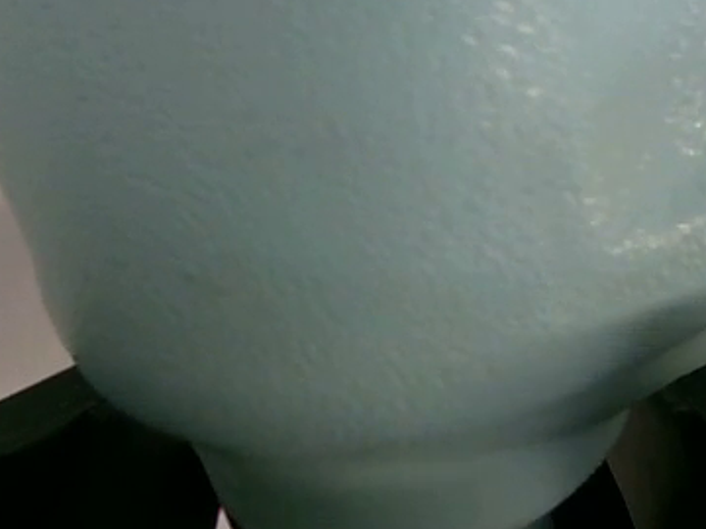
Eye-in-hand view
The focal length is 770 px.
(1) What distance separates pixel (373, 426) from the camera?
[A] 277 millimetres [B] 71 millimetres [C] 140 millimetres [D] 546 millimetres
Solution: B
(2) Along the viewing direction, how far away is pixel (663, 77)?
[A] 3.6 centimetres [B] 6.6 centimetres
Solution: B
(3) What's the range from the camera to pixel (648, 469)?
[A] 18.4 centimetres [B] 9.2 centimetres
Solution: B
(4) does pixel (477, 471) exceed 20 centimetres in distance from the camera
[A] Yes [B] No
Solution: B
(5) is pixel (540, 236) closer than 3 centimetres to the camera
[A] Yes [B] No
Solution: B
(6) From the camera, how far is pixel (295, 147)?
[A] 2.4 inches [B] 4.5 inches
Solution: A
